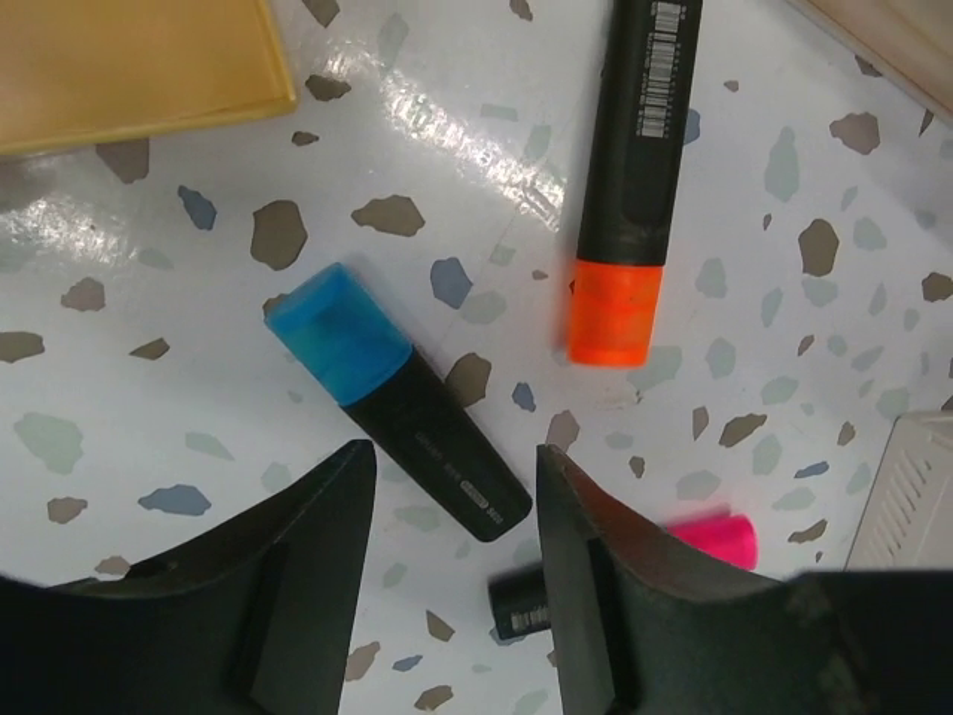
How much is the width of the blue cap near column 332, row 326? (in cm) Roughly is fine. 3 cm
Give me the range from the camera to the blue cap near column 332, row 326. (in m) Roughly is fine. 0.15 m.
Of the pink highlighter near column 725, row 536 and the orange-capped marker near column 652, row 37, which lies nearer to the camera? It looks like the orange-capped marker is nearer.
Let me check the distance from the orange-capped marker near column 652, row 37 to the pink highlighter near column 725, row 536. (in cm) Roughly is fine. It's about 18 cm.
